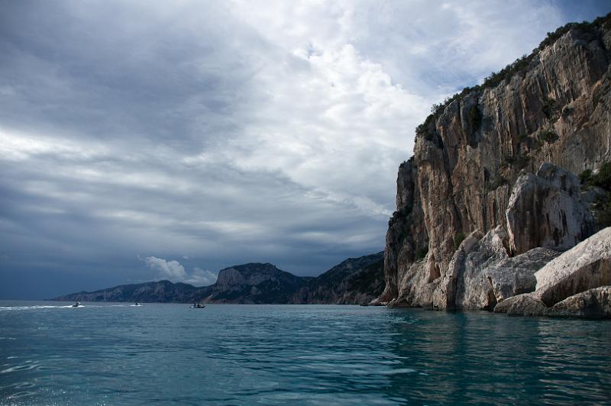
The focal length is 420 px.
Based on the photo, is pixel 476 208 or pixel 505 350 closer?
pixel 505 350

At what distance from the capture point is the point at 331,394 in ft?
30.2

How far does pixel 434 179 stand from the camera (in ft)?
253

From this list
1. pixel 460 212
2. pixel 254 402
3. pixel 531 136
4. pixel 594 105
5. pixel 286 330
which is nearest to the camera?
pixel 254 402

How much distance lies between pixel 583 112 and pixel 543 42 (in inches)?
704

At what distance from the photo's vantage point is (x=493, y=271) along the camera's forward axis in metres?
39.6

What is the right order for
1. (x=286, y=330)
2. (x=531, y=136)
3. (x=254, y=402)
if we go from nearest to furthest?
(x=254, y=402)
(x=286, y=330)
(x=531, y=136)

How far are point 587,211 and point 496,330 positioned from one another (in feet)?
83.6

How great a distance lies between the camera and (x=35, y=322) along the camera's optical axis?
3775cm

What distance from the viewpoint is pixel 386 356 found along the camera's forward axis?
14523 mm

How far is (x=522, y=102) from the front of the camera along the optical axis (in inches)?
2387

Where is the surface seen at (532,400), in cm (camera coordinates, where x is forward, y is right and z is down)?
(806, 435, 378)

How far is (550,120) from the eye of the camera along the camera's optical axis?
5650cm

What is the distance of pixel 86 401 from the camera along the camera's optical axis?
920 centimetres

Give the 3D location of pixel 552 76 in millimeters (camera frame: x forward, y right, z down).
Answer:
(56531, 33147, -16958)

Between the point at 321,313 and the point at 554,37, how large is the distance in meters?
52.4

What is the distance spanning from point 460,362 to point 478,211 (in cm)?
5718

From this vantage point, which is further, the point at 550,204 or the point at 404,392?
the point at 550,204

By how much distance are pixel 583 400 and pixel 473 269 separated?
136ft

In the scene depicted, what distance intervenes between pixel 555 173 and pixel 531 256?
10.1m

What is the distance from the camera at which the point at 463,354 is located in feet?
46.3

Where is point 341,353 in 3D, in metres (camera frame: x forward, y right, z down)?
(15.73, 1.33, 5.63)

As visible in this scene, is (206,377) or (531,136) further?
(531,136)
